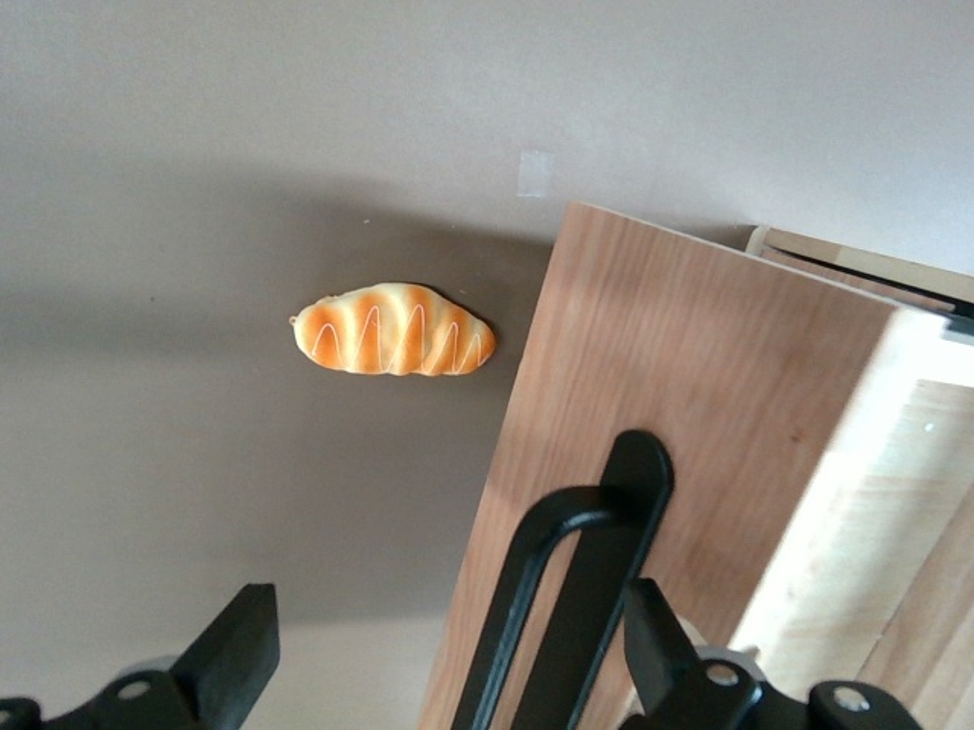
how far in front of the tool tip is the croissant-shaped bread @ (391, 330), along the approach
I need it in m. 0.224 meters.
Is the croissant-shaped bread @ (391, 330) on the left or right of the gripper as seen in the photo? Left.
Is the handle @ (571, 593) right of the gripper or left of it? Right.
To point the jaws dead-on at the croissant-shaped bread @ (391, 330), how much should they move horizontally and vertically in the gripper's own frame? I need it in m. 0.050 meters to the left; 0.043 meters up.
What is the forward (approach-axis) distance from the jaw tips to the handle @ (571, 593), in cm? 2.5 centimeters.
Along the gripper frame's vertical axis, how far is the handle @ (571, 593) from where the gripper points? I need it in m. 0.024 meters down.
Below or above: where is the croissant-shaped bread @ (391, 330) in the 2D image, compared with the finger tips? Above.
